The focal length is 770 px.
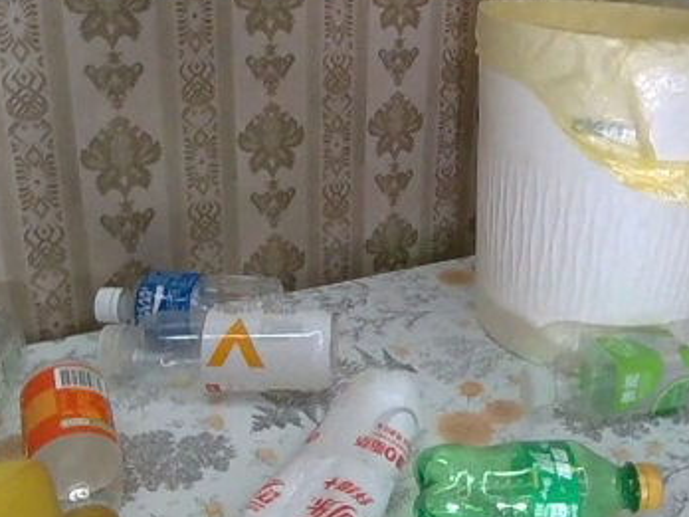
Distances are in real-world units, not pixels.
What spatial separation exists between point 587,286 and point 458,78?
0.309m

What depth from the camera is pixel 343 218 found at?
0.835m

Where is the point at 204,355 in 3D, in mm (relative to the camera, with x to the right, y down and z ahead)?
(-106, 74, 617)

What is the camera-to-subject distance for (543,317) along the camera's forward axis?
66.8cm

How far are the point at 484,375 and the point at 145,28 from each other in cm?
41.7

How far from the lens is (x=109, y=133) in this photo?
0.689 metres

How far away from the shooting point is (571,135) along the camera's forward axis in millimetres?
575

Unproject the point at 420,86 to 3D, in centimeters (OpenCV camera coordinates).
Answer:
(8.2, -18.5, 81.4)

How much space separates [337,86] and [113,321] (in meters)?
0.306

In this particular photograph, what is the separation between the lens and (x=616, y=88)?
535 mm

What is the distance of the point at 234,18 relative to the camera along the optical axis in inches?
27.42

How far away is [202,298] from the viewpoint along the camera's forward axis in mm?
682

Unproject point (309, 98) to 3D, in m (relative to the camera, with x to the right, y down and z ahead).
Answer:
(-0.033, -0.159, 0.761)

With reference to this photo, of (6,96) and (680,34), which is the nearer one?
(6,96)

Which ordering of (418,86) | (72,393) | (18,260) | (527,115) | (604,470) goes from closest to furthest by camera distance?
(604,470)
(72,393)
(527,115)
(18,260)
(418,86)

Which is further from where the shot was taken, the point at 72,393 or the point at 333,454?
the point at 72,393

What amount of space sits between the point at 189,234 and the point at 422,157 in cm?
26.7

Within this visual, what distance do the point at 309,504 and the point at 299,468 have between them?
0.088ft

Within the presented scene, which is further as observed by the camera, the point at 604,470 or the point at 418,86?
the point at 418,86

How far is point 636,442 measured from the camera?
0.589 meters

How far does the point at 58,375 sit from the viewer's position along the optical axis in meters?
0.559

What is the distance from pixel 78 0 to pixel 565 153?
1.346 feet

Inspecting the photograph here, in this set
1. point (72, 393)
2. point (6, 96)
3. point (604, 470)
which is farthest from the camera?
point (6, 96)
